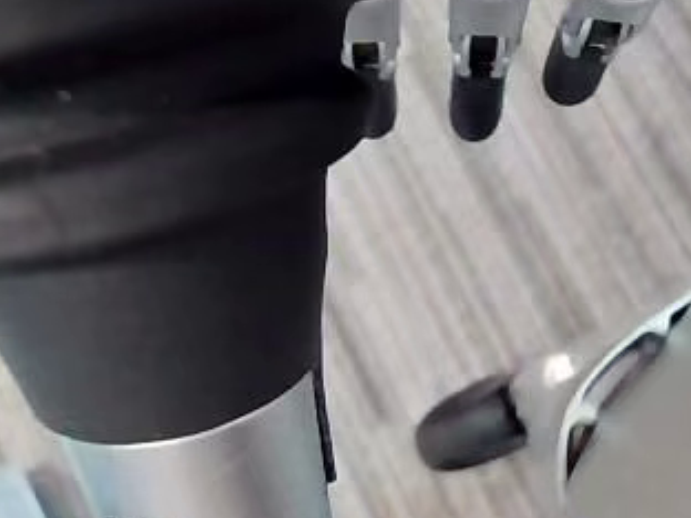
> i need the depth for pixel <490, 284>
A) 61.4cm
B) 32.3cm
A) 61.4cm
> Answer this for the image: pixel <616, 36> closer to the camera than pixel <346, 218>?
A) Yes
B) No
A) Yes
> Would pixel <452, 428> be farther from the viewpoint than pixel <246, 366>?
A) No
B) Yes
B) Yes
> How far does the camera sit from pixel <158, 426>?
A) 9.4cm
B) 6.3cm
B) 6.3cm
> What's the as-the-crow-flies distance from pixel <158, 426> to pixel <490, 284>?
A) 57.1cm
B) 14.8cm
C) 7.6cm
D) 29.1cm
A) 57.1cm
> What distance separates pixel <289, 481> from the camera?
A) 0.9cm
B) 7.2cm
C) 3.6cm
D) 1.8cm
B) 7.2cm
